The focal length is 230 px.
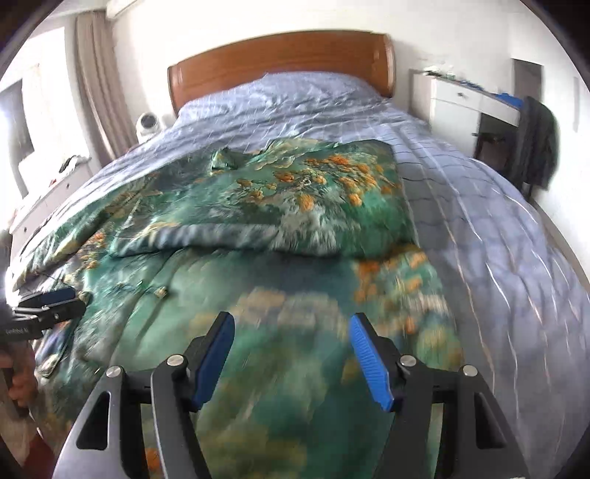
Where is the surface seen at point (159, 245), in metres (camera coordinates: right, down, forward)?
(-0.154, -0.010, 0.232)

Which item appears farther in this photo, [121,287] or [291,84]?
[291,84]

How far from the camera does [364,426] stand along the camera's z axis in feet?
0.308

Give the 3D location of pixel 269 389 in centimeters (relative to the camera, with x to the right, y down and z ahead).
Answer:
(-1.3, 8.1, 11.8)

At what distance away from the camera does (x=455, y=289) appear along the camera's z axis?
17.5 centimetres

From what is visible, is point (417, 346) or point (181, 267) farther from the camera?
point (181, 267)

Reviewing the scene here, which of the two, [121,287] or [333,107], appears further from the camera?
[333,107]

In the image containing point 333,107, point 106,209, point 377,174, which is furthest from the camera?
point 333,107

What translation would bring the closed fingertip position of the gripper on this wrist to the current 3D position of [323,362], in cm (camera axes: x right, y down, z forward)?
(1.9, 3.0, -0.1)

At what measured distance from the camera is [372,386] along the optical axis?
7.3cm

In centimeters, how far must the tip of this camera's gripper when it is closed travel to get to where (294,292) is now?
4.4

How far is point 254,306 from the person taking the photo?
0.539ft

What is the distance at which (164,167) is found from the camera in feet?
1.350

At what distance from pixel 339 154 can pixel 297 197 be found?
109mm

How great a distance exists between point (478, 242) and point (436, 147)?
349mm

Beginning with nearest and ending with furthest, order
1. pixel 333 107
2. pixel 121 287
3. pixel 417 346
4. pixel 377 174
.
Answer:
pixel 417 346, pixel 121 287, pixel 377 174, pixel 333 107

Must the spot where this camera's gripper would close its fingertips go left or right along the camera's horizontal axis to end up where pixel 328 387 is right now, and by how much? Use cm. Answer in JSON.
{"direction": "right", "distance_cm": 2.1}

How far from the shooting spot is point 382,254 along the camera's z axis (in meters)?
0.203

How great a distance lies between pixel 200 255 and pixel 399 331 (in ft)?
0.626

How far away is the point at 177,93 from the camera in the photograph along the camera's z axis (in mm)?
1383

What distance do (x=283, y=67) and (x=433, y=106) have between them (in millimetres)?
1074

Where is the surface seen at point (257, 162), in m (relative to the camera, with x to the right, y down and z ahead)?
(-0.056, -0.158, 0.361)

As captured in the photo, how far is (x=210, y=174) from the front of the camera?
1.270 ft

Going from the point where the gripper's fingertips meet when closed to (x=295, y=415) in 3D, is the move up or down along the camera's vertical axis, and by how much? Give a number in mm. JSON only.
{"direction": "down", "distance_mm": 55}

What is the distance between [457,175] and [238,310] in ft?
1.364

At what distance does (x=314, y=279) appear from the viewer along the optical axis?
0.598 ft

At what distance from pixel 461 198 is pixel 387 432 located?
1.079ft
